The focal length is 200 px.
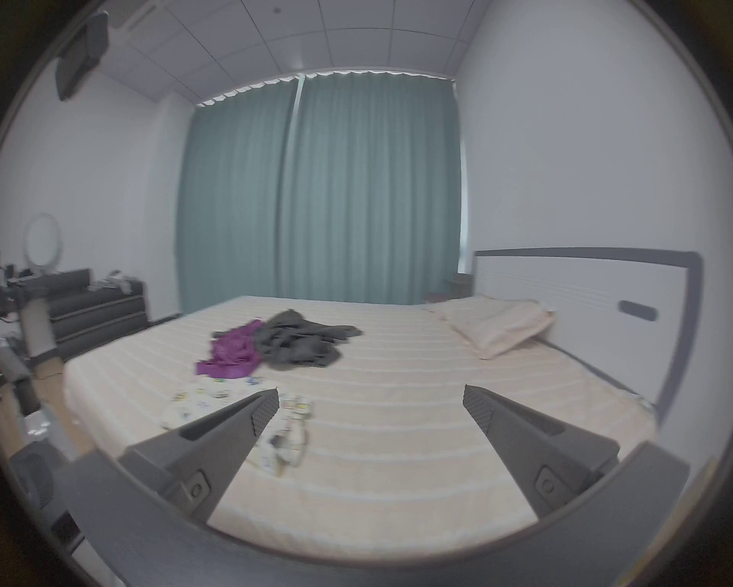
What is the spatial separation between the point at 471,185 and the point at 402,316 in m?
1.360

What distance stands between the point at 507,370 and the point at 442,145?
2001 mm

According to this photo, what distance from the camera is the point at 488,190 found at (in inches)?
48.84

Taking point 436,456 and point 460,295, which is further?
point 460,295

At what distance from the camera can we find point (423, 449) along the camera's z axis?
0.306 metres

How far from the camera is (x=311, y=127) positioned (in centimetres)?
157.7

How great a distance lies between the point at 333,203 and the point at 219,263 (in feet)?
4.656

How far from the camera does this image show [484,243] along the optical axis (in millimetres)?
1349

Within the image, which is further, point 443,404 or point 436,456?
point 443,404

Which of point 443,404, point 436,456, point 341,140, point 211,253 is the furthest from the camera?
point 211,253

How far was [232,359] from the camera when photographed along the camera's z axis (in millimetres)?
531

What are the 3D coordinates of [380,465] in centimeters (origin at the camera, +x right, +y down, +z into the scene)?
(2.5, 29.6, 27.6)

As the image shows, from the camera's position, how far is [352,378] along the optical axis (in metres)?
0.551

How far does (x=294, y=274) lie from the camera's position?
1852 mm

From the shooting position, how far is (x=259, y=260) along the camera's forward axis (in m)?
1.840

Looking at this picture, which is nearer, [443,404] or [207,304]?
[443,404]

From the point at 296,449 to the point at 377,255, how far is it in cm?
165.3

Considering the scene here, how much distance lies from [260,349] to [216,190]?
2214 mm

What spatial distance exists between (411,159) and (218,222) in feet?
6.898

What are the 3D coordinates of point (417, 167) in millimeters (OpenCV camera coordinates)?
(480, -1179, 1634)

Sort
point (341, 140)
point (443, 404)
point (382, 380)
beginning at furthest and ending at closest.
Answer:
point (341, 140)
point (382, 380)
point (443, 404)

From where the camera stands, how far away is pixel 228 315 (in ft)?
3.398

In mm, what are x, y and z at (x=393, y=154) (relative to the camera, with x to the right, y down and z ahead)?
(255, -1310, 1615)
